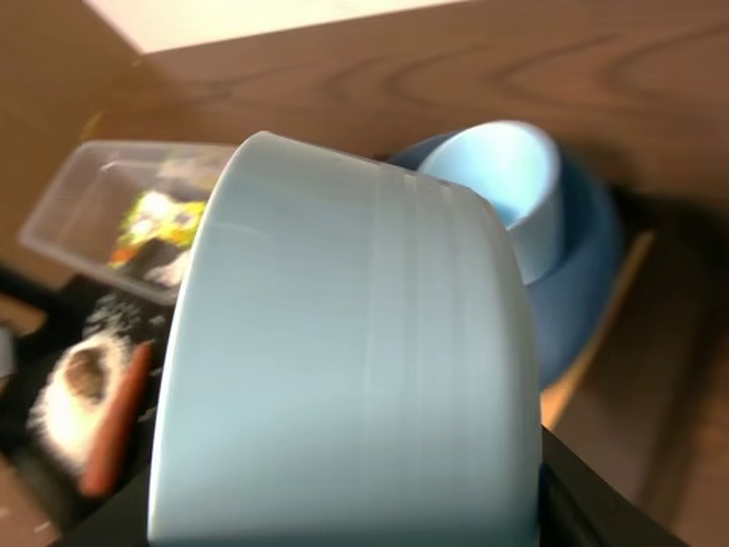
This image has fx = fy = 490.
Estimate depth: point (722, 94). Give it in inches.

In camera coordinates, point (722, 94) has a depth of 12.2 inches.

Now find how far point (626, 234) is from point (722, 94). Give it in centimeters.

The direct distance between point (722, 94) and point (626, 234) works out to 11.3 centimeters.

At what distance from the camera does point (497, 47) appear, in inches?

The camera sees point (497, 47) at a depth of 17.1 inches.

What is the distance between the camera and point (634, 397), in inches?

Seen from the camera, point (634, 397) lies at a depth of 10.2 inches.

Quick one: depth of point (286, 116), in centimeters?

Along the camera's viewing axis, point (286, 116) is 55.9 centimeters out.

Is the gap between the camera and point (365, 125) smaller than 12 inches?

Nope.

